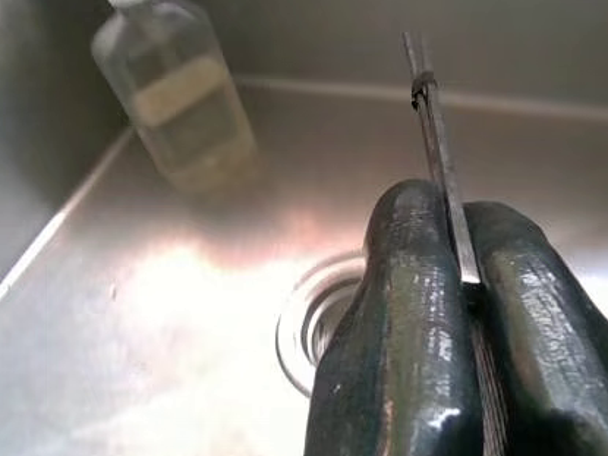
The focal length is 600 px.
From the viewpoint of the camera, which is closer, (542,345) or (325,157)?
(542,345)

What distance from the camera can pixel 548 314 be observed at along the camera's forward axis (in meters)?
0.062

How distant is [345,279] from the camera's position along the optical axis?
0.390 meters

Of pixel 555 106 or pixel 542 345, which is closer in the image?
pixel 542 345

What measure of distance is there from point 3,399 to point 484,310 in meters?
0.397

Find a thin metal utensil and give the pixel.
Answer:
[429, 115]

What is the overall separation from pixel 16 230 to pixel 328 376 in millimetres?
437

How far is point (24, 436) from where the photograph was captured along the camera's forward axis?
37.3 centimetres

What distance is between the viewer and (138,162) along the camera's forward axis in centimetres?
48.9

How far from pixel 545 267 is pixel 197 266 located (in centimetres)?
36.9

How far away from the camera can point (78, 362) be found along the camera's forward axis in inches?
15.54

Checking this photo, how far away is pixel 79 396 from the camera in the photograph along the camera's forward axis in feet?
1.249

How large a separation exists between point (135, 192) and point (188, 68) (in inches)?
4.75

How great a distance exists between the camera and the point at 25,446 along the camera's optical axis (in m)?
0.369

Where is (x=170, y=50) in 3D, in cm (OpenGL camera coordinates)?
(-8.7, 11.7, -38.7)

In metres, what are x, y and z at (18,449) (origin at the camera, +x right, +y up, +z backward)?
(-0.167, -0.129, -0.369)

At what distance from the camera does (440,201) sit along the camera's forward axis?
3.35 inches

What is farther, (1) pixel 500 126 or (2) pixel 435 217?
(1) pixel 500 126
